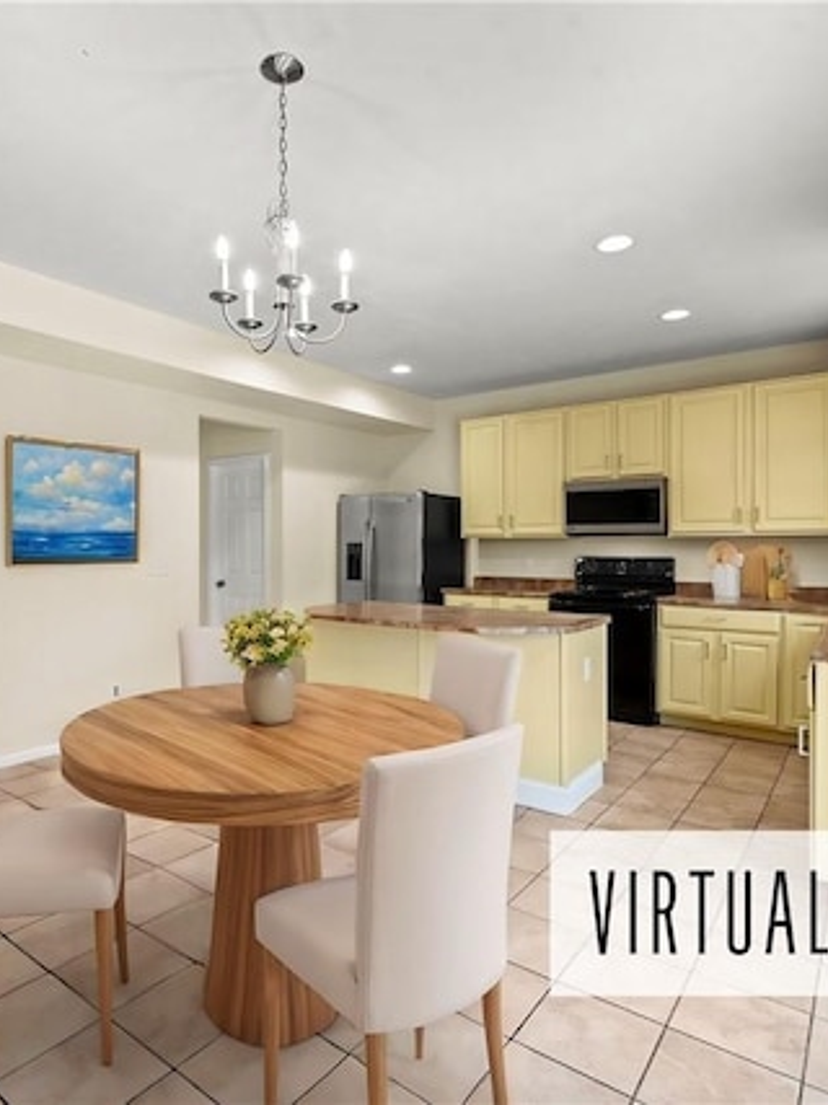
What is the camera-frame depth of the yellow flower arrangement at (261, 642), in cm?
196.1
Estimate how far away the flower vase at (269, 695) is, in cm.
195.8
